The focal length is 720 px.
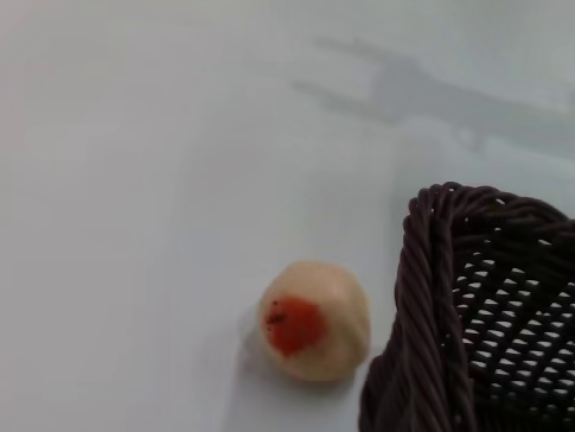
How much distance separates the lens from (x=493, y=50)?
0.64 meters

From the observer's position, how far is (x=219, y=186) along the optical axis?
48.8 centimetres

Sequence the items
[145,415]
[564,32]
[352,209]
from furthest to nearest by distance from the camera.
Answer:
[564,32], [352,209], [145,415]

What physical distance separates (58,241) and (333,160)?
198 mm

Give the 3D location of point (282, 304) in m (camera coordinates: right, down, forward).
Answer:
(-0.002, 0.045, 0.369)

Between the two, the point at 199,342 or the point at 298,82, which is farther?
the point at 298,82

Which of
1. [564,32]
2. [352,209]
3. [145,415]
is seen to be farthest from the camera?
[564,32]

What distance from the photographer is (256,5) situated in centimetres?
65.0

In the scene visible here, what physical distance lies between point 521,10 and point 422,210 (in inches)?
18.20

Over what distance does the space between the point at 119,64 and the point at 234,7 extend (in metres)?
0.13

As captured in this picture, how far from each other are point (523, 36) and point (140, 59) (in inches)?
13.39

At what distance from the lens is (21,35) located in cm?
58.3

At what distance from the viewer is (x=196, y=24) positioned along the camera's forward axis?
61.9cm

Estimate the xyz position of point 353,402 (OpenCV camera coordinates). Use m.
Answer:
(0.035, 0.100, 0.387)

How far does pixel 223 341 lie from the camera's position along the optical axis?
15.93 inches

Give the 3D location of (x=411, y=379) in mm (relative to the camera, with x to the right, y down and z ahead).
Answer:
(43, 56, 250)

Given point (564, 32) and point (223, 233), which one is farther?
point (564, 32)

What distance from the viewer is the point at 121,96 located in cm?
54.3

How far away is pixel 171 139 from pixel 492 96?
26.2 cm

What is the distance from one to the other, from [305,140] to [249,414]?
224mm

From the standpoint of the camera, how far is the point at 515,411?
38.7cm

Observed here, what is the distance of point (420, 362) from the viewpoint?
0.833ft
